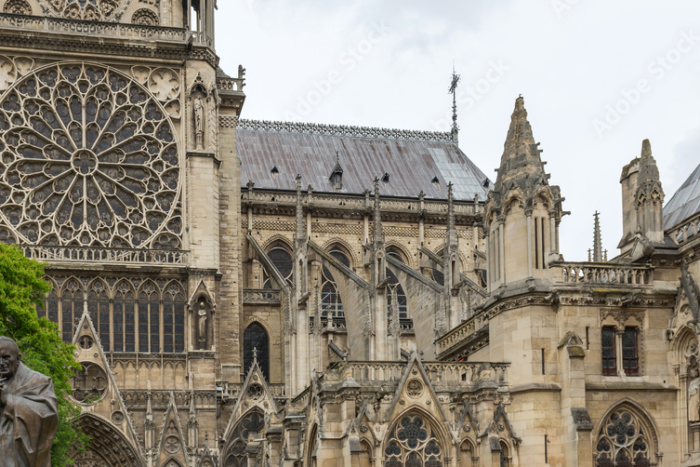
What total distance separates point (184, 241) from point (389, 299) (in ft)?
38.1

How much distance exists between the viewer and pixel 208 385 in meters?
45.0

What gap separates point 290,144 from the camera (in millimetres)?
64502

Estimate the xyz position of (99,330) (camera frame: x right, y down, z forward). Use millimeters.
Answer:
(-9070, 3515, 45446)

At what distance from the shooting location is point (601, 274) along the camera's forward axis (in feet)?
101

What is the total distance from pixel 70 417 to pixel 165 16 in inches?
777

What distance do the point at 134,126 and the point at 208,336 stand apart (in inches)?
338

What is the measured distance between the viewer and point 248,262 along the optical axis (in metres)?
54.3

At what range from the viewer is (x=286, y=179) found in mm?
61146

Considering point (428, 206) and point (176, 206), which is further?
point (428, 206)

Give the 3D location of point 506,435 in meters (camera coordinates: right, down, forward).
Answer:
(3.70, 4.79, 29.41)

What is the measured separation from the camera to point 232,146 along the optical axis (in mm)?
50616

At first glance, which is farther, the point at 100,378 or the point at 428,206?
the point at 428,206

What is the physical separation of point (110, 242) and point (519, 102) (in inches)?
784

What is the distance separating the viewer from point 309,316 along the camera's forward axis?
4674 centimetres

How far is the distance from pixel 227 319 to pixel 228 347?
109 centimetres

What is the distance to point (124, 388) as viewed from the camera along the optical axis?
147ft

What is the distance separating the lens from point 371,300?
46.1 metres

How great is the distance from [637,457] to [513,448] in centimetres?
312

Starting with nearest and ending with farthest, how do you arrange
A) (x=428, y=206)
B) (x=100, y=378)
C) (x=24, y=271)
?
(x=24, y=271) < (x=100, y=378) < (x=428, y=206)

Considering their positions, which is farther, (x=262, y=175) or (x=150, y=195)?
(x=262, y=175)

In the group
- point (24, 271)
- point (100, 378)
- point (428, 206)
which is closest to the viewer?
point (24, 271)

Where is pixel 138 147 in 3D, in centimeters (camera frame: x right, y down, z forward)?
(-801, -325, 4762)
